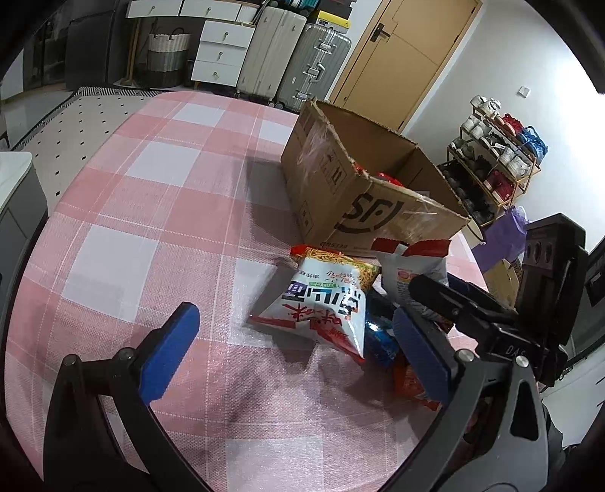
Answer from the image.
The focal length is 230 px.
what is distance of pixel (x=334, y=89) to the camera
(in inches) Leave out the unit. Answer: 74.3
Checking: how far is pixel (x=334, y=89) from pixel (x=471, y=101)? (in inches) Leave out the unit. Answer: 49.8
For this image, determine the depth of pixel (x=250, y=70). (in inches) Leave out the unit. Answer: 51.1
dist pixel (x=201, y=323) to pixel (x=289, y=433)? (in inches) Leave out the unit. Answer: 4.2
distance camera pixel (x=289, y=433)
(in inches) Leave out the unit. Answer: 5.0
How far into the scene is pixel (x=471, y=101), counting from the camera? (in inches) Leave out the unit. Answer: 46.1
Estimate how far from the lens pixel (x=145, y=192) is. (in inches) Leave out the unit. Answer: 8.1
